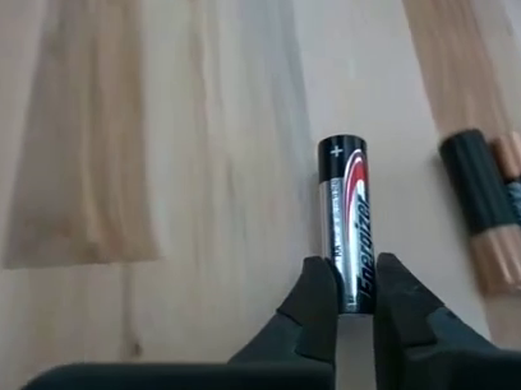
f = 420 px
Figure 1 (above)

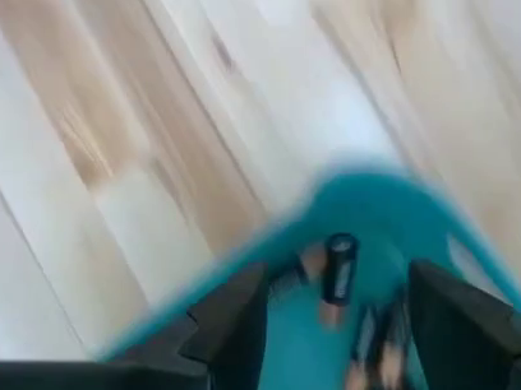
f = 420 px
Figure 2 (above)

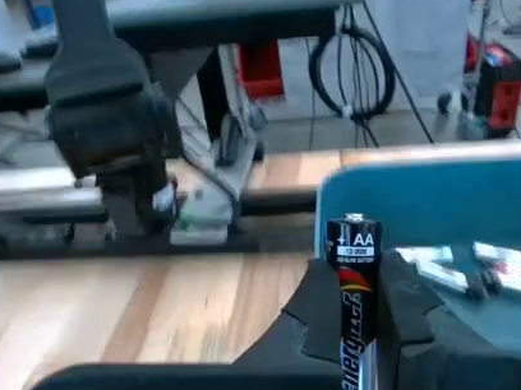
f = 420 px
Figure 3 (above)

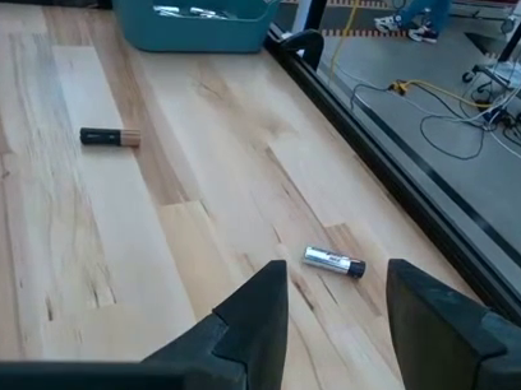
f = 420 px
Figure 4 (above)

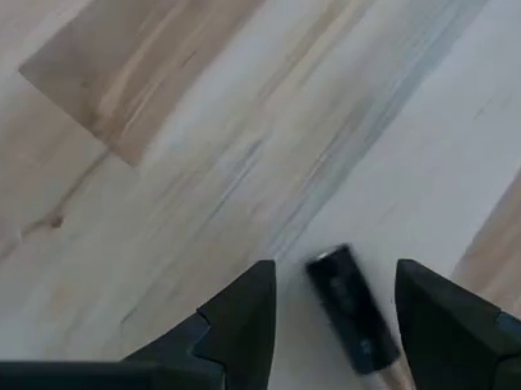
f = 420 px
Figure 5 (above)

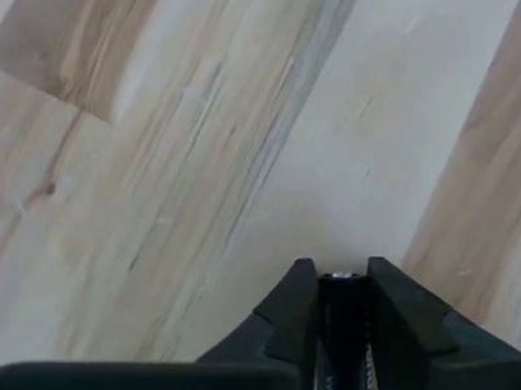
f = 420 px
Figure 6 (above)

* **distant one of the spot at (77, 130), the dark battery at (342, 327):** the spot at (77, 130)
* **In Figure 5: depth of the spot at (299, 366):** 11.2 cm
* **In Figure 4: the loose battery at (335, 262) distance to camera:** 32.1 cm
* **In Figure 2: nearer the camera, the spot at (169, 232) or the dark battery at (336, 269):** the dark battery at (336, 269)
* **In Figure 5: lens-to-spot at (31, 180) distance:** 11.1 cm
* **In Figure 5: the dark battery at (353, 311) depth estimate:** 10.8 cm
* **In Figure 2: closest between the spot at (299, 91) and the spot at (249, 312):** the spot at (249, 312)
